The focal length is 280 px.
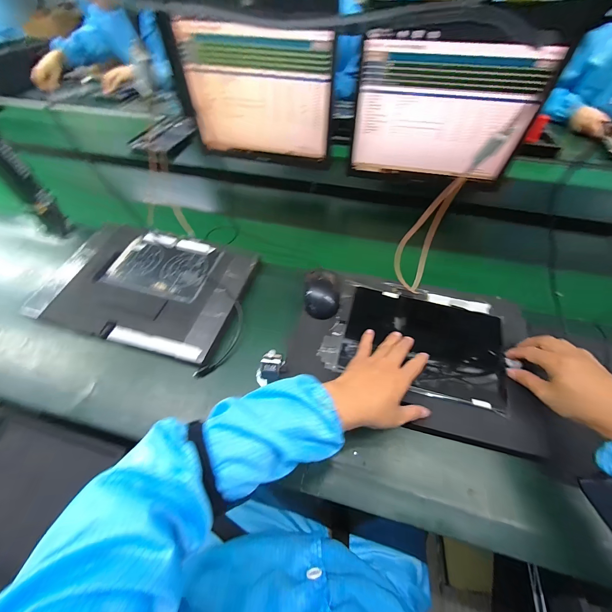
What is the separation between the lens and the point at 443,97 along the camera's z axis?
0.584 m

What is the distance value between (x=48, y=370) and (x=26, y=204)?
39.9 centimetres

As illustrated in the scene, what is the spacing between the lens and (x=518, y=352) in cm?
43.0

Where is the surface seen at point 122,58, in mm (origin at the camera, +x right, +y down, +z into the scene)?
(-950, -1277, 1468)

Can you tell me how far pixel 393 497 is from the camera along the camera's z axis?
0.362 meters

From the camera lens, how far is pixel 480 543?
34.8 centimetres

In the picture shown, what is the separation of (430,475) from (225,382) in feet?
1.121

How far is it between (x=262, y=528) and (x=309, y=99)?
85.9 cm

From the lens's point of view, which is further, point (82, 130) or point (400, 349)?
point (82, 130)

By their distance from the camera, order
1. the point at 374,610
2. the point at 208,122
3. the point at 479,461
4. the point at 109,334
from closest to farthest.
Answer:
the point at 374,610
the point at 479,461
the point at 109,334
the point at 208,122

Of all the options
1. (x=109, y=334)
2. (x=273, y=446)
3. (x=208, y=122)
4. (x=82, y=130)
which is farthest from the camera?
(x=82, y=130)

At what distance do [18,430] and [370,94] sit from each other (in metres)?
0.958

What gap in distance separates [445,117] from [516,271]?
0.361 metres

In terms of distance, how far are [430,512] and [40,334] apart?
700 mm

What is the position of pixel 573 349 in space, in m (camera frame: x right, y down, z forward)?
(0.366, 0.060, 0.385)

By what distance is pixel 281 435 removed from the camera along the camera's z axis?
29.8 centimetres

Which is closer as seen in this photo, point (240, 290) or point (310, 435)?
point (310, 435)

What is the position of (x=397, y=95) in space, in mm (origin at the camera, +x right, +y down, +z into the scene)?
(187, -431, 584)

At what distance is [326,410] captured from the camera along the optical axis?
0.313 meters

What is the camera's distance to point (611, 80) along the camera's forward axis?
0.910 meters

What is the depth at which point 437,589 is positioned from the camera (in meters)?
0.706

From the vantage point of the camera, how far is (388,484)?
1.224 ft

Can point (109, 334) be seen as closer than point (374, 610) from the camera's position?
No
